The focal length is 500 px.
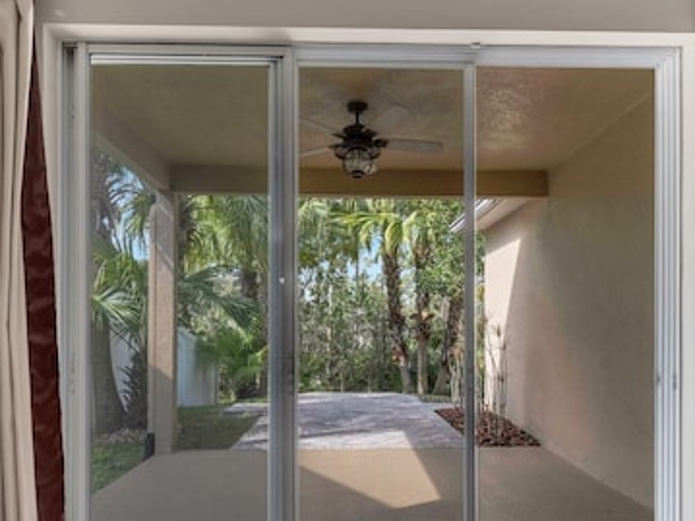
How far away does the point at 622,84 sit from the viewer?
340 cm

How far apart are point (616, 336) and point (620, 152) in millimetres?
1363

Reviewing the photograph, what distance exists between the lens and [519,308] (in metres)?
5.87

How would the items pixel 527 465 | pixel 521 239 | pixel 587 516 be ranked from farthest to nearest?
pixel 521 239, pixel 527 465, pixel 587 516

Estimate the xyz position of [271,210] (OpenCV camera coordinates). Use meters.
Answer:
(-0.32, -0.20, 2.22)

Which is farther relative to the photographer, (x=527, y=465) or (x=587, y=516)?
(x=527, y=465)

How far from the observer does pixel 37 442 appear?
183cm

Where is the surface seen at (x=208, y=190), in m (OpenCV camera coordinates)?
(-0.60, -0.29, 2.24)

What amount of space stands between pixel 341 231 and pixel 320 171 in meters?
0.28

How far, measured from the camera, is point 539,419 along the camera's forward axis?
16.8 ft

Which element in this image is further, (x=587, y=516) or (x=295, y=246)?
(x=587, y=516)

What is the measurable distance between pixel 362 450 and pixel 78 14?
2.15m

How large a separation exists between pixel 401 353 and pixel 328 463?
1.96 ft

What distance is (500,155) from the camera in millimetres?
4904

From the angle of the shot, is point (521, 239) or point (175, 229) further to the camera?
point (521, 239)

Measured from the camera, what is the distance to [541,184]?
5.23m

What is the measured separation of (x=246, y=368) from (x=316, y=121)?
1139mm

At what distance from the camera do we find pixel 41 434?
1842 mm

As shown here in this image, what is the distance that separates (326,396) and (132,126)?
1.45 metres

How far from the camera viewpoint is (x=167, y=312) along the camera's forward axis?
86.6 inches

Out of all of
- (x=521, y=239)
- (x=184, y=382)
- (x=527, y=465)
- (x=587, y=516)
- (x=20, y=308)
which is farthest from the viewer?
(x=521, y=239)

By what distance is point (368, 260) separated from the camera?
2283 mm

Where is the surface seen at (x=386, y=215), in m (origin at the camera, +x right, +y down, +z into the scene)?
(0.18, -0.18, 2.29)
